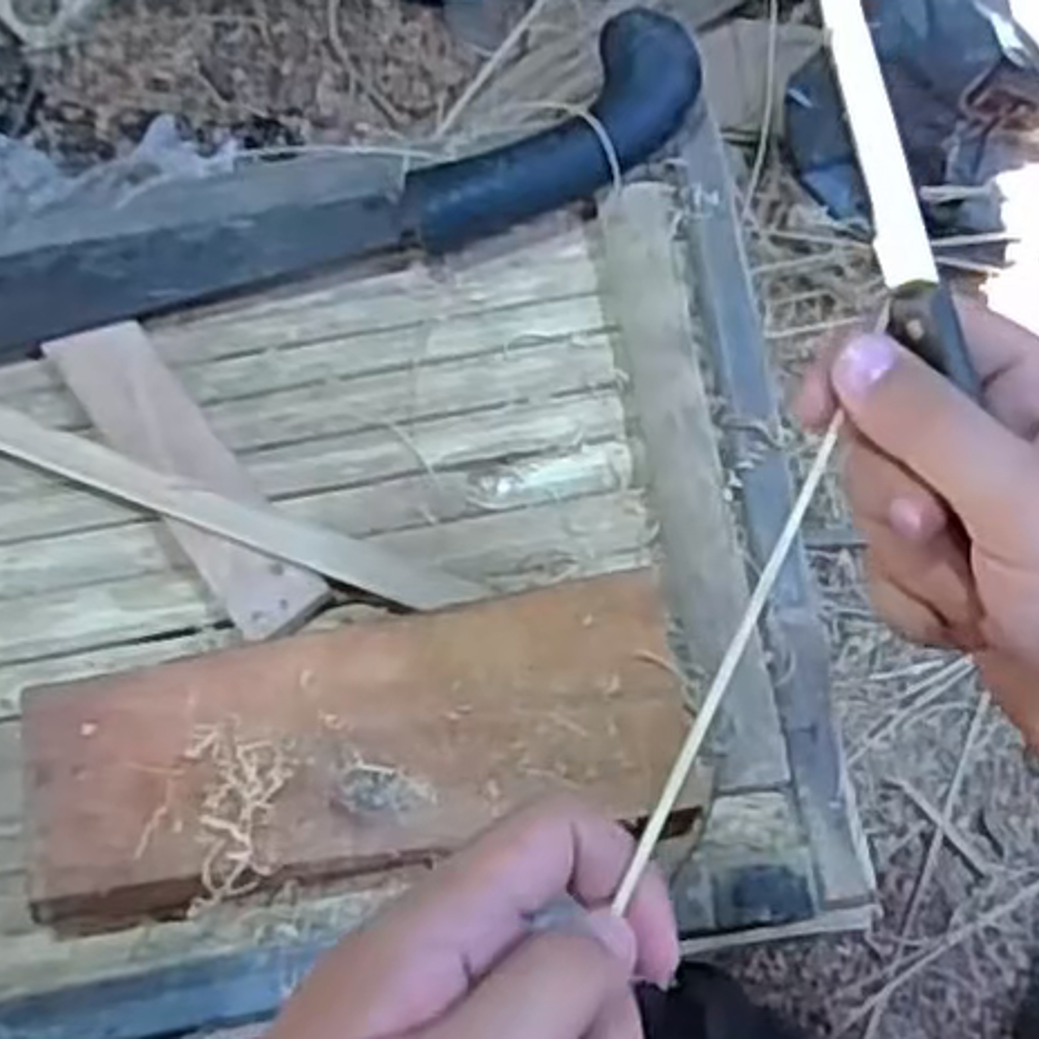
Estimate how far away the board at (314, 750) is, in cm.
50.7
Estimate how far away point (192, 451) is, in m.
0.546
